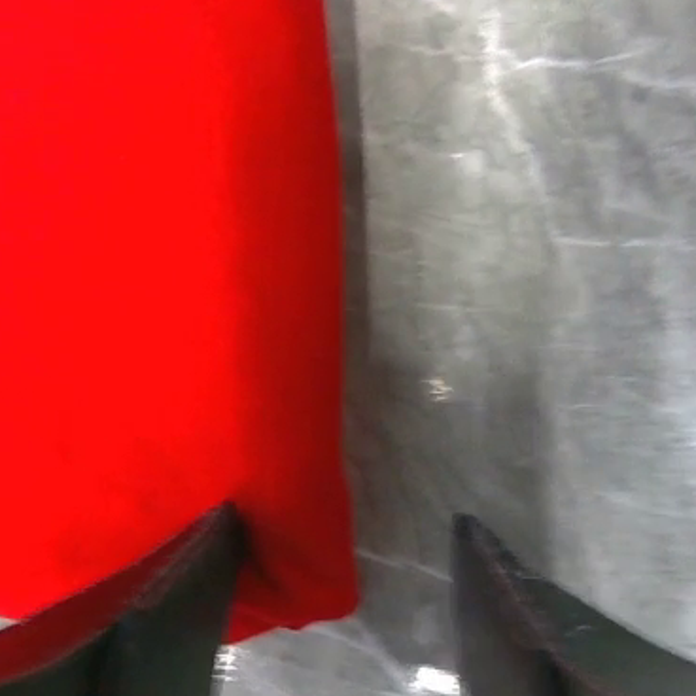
the red cloth at pixel (59, 256) side relative to gripper (left/right) ... Left
fingers to the red cloth at pixel (59, 256) forward along the gripper's pointing direction ... 46 millimetres
